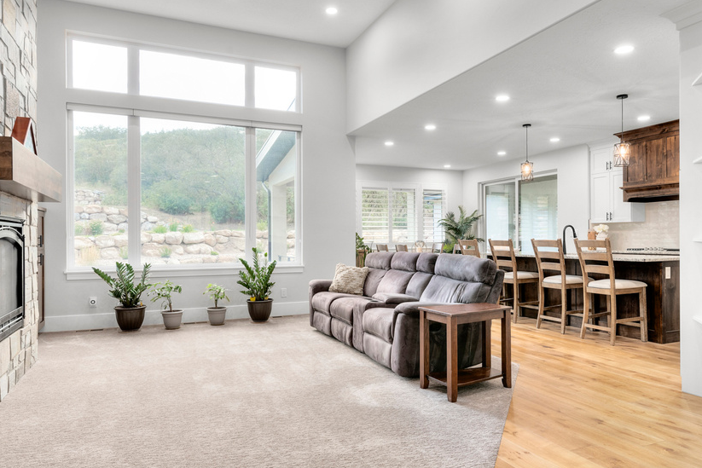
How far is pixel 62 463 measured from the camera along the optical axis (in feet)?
7.26

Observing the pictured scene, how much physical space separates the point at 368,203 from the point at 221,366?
6492 mm

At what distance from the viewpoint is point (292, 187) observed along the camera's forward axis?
6.80 m

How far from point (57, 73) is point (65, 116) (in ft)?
1.62

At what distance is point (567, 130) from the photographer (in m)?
6.91

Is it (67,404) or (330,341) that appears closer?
(67,404)

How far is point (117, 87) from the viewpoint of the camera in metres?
5.97

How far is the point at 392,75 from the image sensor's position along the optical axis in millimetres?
5639

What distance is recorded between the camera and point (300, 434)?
2.49m

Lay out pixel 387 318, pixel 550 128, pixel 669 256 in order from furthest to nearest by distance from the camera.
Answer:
pixel 550 128
pixel 669 256
pixel 387 318

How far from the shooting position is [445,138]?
291 inches

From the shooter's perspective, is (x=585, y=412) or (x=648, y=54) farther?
(x=648, y=54)

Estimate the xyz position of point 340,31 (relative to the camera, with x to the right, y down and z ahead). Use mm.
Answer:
(-130, -2701, 6394)

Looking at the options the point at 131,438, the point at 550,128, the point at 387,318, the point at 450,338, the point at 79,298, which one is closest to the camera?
the point at 131,438

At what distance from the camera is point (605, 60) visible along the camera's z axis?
4129 millimetres

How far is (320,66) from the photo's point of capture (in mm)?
6860

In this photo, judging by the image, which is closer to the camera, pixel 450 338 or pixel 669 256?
pixel 450 338

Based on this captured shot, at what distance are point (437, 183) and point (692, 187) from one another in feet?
25.0

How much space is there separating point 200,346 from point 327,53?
445 centimetres

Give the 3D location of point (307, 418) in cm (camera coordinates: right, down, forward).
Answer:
(-25, 105, 272)

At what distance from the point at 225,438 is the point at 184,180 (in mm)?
4404

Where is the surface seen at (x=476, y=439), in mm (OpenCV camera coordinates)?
(632, 1034, 2372)

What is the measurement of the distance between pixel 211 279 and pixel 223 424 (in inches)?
149
